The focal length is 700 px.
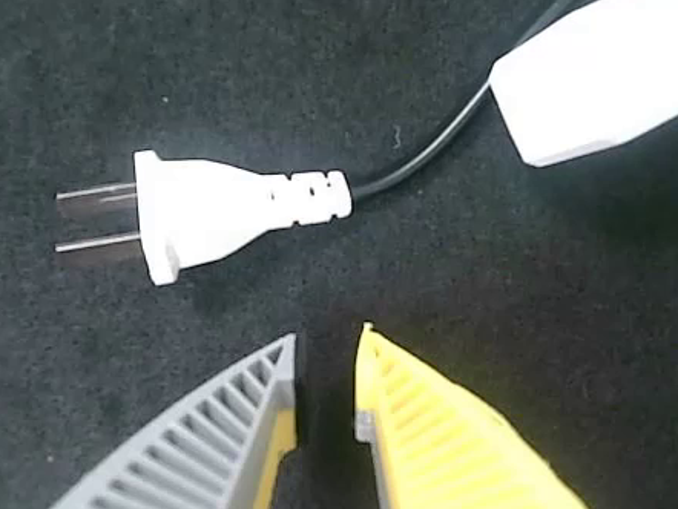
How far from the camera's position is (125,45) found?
0.462 feet

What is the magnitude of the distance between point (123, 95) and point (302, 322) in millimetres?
58

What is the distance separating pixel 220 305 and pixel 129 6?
64mm

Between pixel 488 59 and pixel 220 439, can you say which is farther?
pixel 488 59

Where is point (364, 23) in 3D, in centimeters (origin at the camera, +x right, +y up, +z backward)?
(0.5, 4.7, -14.1)

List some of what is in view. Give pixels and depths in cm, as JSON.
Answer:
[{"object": "loose plug", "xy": [213, 209], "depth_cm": 12.7}, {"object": "socket block", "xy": [658, 48], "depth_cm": 11.2}]

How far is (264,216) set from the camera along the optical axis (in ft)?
0.424

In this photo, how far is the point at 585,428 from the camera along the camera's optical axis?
0.135m

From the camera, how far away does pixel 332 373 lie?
0.446ft

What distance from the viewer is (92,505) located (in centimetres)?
8.8

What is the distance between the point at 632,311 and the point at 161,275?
90mm

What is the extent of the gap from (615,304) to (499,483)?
0.058 meters

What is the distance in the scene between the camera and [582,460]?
134 millimetres

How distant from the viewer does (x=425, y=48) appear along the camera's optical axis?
0.460 feet

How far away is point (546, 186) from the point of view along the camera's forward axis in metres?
0.138

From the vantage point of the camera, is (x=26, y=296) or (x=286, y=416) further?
(x=26, y=296)

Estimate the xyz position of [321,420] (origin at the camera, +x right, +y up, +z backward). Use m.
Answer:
(-0.003, -0.032, -0.135)

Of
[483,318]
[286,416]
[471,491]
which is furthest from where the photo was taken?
[483,318]
